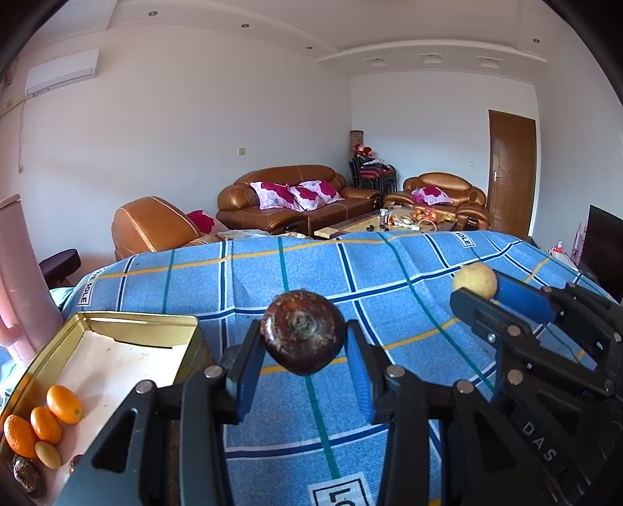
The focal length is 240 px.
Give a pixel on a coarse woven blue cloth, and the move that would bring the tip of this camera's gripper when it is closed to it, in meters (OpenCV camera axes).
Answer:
[389,280], offset (0.108, -0.016, 0.158)

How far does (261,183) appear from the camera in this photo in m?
2.383

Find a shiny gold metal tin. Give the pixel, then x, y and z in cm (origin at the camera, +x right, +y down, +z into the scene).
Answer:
(136, 321), at (-17.9, 5.9, 20.3)

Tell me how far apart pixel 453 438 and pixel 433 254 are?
31.8 cm

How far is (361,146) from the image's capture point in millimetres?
3743

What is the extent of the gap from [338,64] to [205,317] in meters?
4.537

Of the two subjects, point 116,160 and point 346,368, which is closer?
point 346,368

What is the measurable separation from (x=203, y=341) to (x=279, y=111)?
336.0 centimetres

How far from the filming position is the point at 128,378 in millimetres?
170

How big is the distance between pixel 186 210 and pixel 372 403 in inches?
102.69

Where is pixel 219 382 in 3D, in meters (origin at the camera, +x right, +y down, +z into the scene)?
(-0.029, 0.040, 0.072)

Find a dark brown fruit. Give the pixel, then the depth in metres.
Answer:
(303, 333), 0.102 metres

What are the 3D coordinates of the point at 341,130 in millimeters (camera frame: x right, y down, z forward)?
(657, -2448, 3757)

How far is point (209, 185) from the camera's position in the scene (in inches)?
93.66

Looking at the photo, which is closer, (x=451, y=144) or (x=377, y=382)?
(x=377, y=382)

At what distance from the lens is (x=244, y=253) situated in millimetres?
305

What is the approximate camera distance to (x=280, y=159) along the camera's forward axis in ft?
9.822

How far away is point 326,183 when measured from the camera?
299.8cm

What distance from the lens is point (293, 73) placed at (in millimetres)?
2662

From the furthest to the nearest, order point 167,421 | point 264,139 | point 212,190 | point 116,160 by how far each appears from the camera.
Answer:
1. point 264,139
2. point 212,190
3. point 116,160
4. point 167,421
